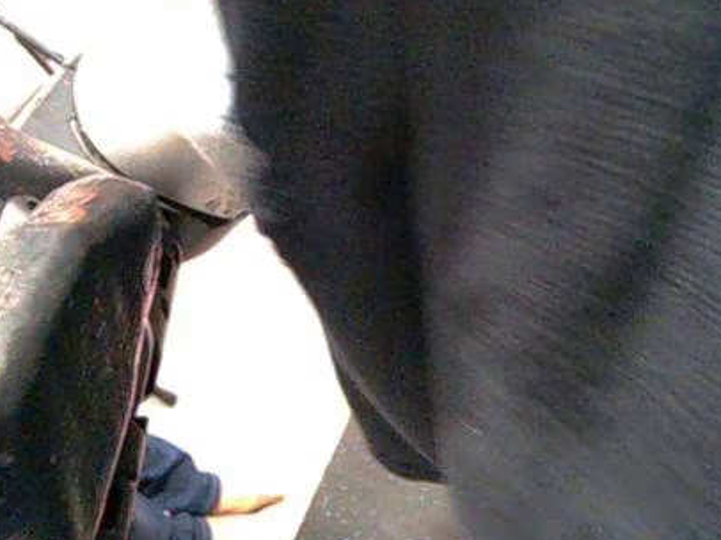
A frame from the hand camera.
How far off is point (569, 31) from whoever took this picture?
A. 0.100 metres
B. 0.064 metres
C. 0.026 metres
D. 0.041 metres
B. 0.064 metres
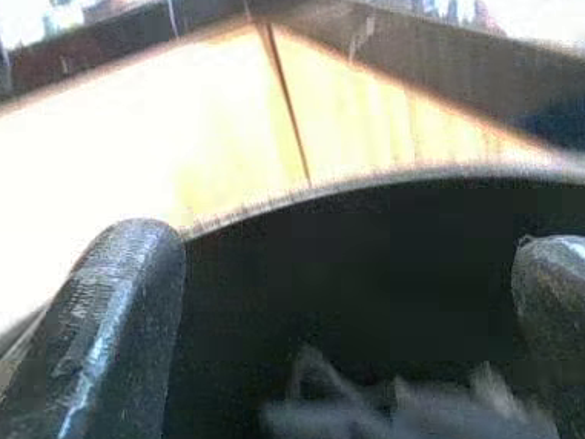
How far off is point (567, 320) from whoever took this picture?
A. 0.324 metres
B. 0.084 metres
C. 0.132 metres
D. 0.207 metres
B. 0.084 metres
